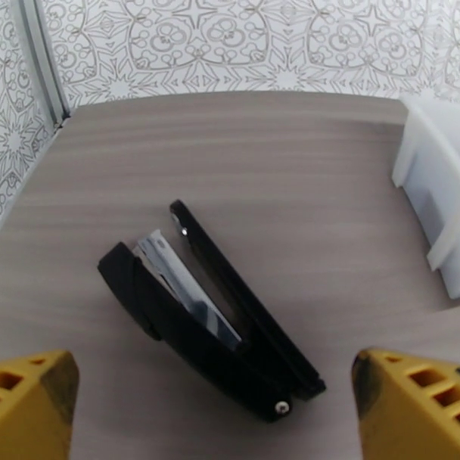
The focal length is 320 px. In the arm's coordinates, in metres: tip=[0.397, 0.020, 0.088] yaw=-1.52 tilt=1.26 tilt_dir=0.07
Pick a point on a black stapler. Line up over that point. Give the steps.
Black stapler: pixel (208, 309)
Spot straight below the gripper: (221, 413)
Offset right in the image ~ -0.005 m
Offset up in the image ~ 0.054 m
Image right, in the arm's axes = (cos(yaw), sin(yaw)) = (cos(-1.52), sin(-1.52)) = (0.051, -0.999)
Image up, in the arm's axes = (-sin(yaw), cos(yaw)) = (0.999, 0.051)
Move = offset right * image right + offset up * image up = -0.005 * (0.051, -0.999) + 0.054 * (0.999, 0.051) = (0.054, 0.008) m
Target = tip + move = (0.397, 0.020) + (0.054, 0.008) = (0.451, 0.028) m
Distance to move = sqrt(0.054**2 + 0.008**2) = 0.055 m
Lined up before the move (within 0.02 m)? 0.055 >= 0.02, so no
